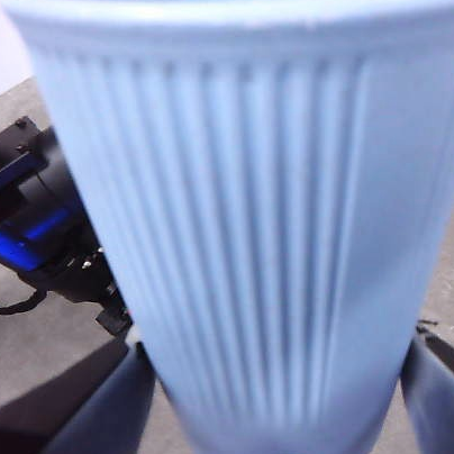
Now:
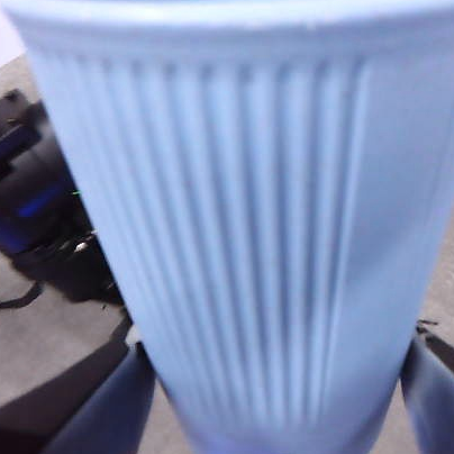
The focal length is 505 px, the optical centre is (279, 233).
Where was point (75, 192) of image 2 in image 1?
[84, 203]
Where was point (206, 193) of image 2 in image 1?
moved
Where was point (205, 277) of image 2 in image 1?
moved
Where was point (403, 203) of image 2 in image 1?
moved
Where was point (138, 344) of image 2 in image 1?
on the gripper
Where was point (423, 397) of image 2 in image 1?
on the gripper
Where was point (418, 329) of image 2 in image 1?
on the gripper
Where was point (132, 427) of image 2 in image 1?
on the gripper
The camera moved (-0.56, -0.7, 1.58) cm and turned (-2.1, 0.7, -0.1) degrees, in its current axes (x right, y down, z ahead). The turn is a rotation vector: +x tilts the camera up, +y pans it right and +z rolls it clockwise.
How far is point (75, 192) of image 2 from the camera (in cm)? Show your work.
Same point in image 1: (84, 203)
Lens distortion: small
With the camera's turn undone = (84, 203) rotated by (2.1, -0.7, 0.1) degrees = (76, 184)
Shift in y = 184 - 192 = -8 px, too small to triangulate
Depth by eye ≈ 33.1 cm
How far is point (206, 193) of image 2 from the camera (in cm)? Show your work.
Same point in image 1: it moved, so can't triangulate
Depth by eye ≈ 6.2 cm
